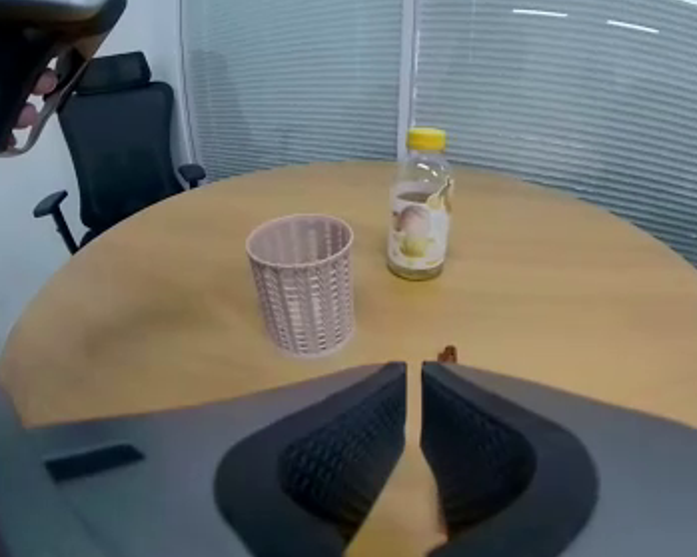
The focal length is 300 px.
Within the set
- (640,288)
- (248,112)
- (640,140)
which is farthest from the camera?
(248,112)

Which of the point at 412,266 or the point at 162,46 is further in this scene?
the point at 162,46

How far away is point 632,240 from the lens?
1.259 feet

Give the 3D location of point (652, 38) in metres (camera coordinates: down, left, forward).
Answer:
(-0.531, -0.691, 0.329)

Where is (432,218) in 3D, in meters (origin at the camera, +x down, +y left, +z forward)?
(-0.061, -0.087, 0.301)

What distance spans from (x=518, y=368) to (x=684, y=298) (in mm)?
296

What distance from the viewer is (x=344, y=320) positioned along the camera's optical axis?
270 mm

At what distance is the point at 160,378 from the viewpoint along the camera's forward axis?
25.9 cm

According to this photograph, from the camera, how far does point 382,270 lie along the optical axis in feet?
1.237

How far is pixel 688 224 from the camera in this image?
50.0 centimetres

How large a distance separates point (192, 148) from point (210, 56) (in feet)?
1.561

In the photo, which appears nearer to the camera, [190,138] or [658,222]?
[658,222]

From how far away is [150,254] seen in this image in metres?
0.428

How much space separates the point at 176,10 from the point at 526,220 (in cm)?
162.7

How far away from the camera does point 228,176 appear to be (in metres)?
1.334

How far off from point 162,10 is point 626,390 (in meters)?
1.912

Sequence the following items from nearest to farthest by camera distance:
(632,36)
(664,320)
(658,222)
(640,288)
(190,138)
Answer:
(664,320) < (640,288) < (632,36) < (658,222) < (190,138)

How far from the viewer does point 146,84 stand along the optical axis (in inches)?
43.59

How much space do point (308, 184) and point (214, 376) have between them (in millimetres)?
492

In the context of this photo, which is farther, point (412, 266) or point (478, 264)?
point (478, 264)

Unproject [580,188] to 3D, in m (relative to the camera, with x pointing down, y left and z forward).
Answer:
(-0.222, -0.619, 0.632)

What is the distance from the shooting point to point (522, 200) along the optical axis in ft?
1.788

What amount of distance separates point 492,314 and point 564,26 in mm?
731
